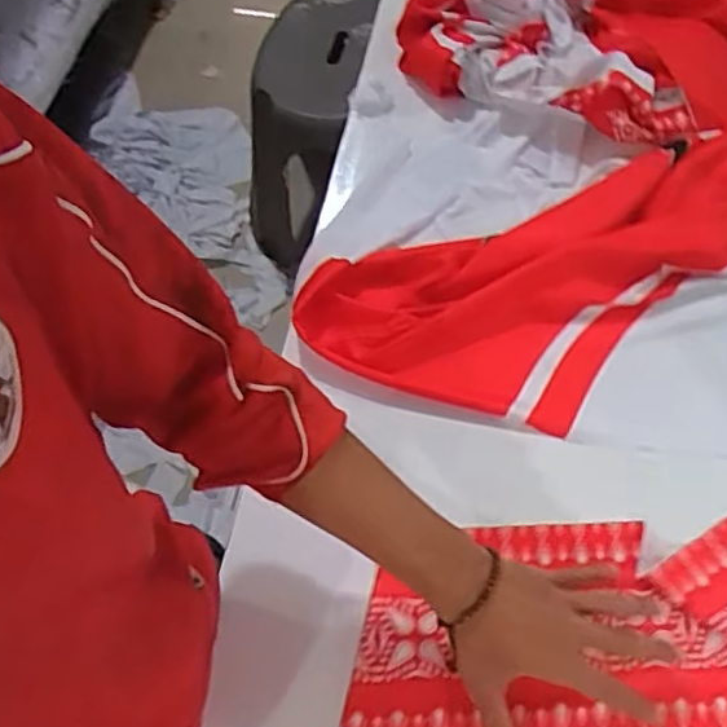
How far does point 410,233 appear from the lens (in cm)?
79.5

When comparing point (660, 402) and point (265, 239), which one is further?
point (265, 239)

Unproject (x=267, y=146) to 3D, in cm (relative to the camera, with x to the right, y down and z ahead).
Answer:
(-19.1, -43.2, 150.7)

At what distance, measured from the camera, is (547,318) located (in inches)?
28.17

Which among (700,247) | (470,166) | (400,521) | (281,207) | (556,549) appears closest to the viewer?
(400,521)

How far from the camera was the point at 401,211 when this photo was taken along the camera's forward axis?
80.9 cm

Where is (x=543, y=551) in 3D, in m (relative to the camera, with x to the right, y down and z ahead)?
(0.152, 0.157, 0.639)

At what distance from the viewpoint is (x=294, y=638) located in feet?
2.06

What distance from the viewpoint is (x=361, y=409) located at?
2.283 feet

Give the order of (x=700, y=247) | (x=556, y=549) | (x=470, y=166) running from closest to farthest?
(x=556, y=549)
(x=700, y=247)
(x=470, y=166)

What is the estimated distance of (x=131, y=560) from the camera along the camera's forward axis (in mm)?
427

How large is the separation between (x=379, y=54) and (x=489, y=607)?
64.7 centimetres

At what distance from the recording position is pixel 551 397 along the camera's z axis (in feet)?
2.25

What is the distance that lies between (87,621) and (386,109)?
65.3 cm

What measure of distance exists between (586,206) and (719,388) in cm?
21.6

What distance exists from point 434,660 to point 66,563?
13.79 inches

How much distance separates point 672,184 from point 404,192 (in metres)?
0.28

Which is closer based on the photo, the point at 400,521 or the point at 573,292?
the point at 400,521

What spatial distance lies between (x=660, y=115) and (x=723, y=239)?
0.15 meters

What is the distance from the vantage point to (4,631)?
0.989 ft

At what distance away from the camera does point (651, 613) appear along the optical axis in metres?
0.59

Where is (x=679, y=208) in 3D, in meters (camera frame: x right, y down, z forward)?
(0.311, -0.151, 0.712)

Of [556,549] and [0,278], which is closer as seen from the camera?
[0,278]
